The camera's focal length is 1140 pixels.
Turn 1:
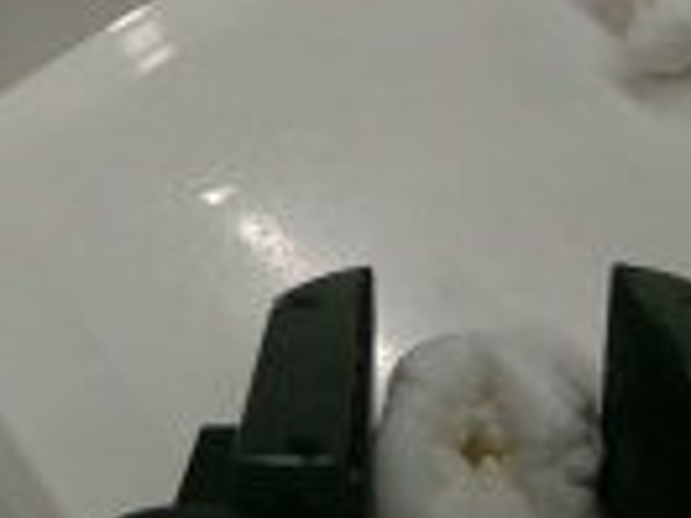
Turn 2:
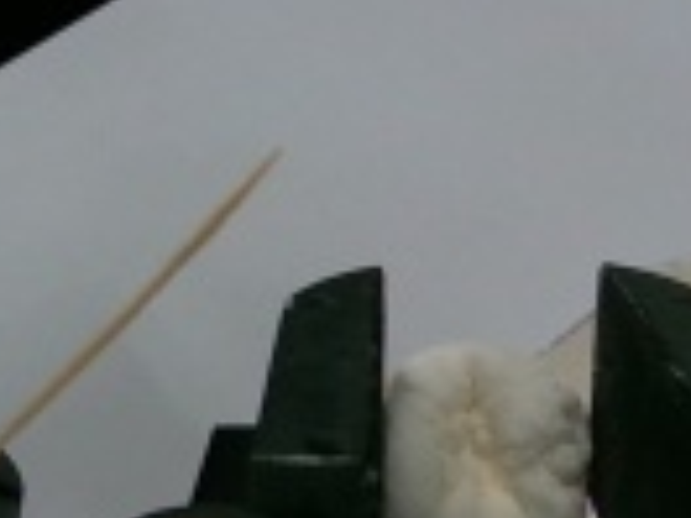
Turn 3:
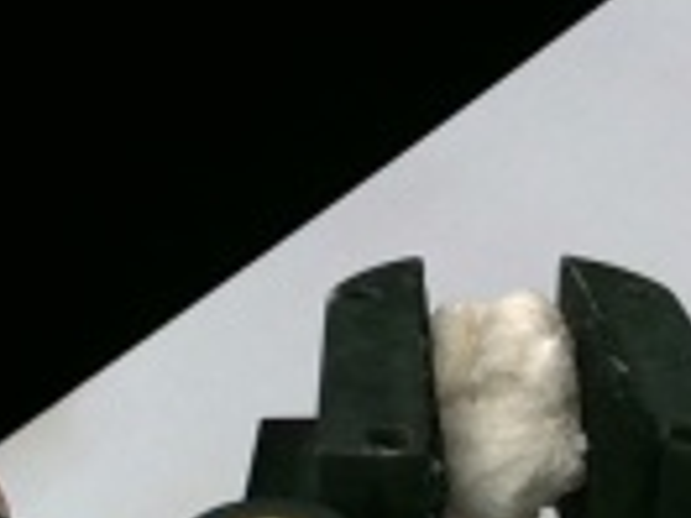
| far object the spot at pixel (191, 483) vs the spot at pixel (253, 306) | spot at pixel (253, 306) |
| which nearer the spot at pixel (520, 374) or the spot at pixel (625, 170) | spot at pixel (520, 374) |
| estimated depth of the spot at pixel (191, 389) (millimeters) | 445 |
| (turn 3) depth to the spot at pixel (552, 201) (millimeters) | 408 |
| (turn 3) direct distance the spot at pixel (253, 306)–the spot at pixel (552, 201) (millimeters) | 136 |
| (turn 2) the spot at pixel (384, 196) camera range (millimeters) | 344 |
